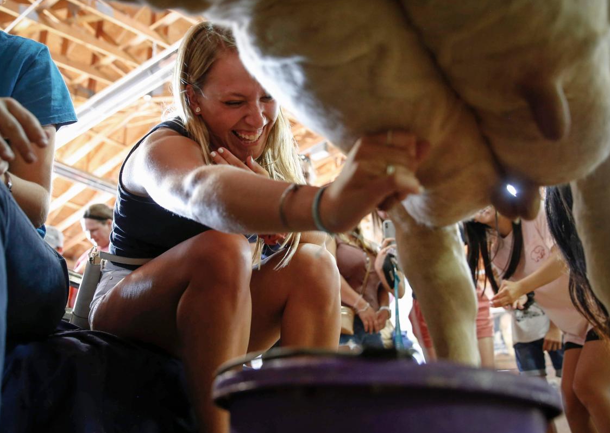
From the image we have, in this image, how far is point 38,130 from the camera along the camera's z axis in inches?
25.7

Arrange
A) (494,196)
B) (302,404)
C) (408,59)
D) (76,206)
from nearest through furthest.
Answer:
(302,404), (408,59), (494,196), (76,206)

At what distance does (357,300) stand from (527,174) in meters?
1.76

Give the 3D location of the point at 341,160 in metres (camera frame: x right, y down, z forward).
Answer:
(0.49, -0.74, 8.12)

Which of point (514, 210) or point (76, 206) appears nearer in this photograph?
point (514, 210)

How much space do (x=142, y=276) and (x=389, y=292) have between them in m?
1.51

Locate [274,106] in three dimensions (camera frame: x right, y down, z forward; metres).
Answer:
(-0.06, -0.23, 1.25)

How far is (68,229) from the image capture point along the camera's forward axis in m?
8.03

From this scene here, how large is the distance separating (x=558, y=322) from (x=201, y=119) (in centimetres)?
160

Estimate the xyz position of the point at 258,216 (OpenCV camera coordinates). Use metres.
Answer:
(-0.05, 0.00, 0.65)

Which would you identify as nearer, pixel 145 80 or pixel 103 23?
pixel 145 80

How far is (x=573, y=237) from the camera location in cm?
135

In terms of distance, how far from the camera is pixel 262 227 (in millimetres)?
658

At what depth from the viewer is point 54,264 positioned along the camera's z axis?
980 mm

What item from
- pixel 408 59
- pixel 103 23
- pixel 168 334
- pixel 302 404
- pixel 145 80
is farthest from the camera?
pixel 103 23

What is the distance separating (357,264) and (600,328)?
1333mm

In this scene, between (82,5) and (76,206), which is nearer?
(82,5)

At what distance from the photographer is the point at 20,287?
35.1 inches

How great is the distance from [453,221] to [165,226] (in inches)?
26.3

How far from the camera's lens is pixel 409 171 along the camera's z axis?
58 cm

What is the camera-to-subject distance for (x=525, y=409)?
1.48 feet

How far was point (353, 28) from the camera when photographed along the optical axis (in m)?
0.54

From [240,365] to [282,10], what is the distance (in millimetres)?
740
